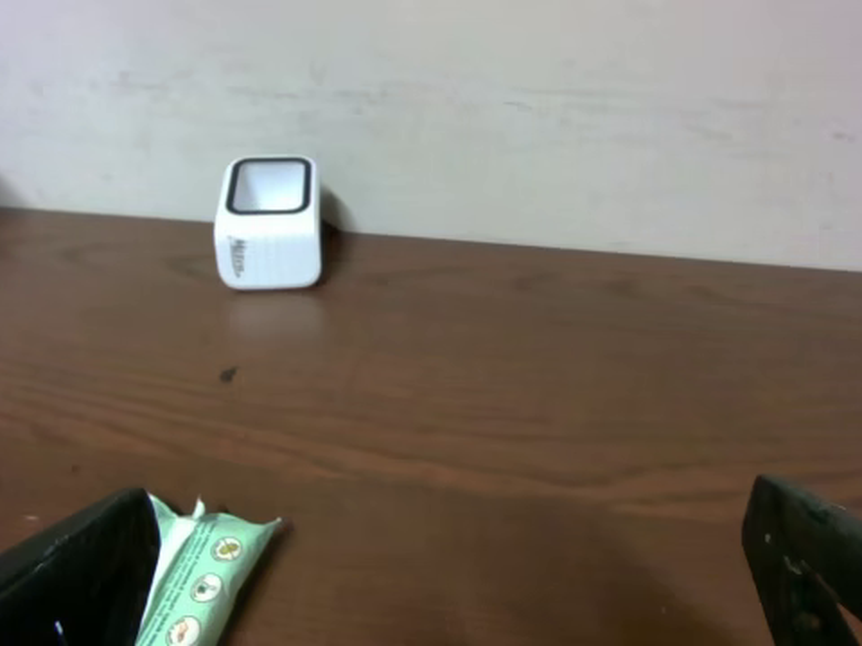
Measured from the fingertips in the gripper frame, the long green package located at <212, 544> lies 3.9 inches left, 4.8 inches down and 4.5 inches forward.
